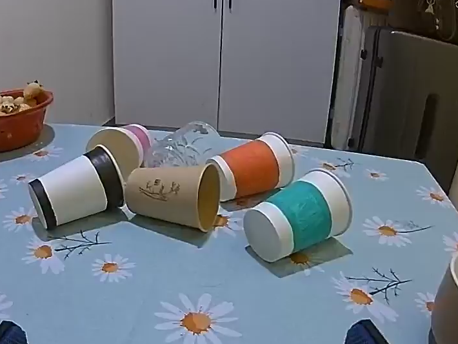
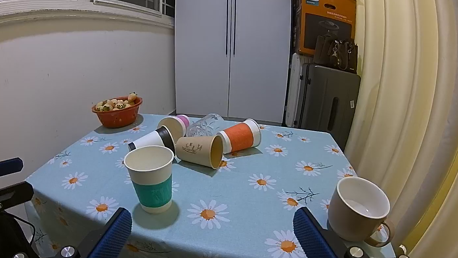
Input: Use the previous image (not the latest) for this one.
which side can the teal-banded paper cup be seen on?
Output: right
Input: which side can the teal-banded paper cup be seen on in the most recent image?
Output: left
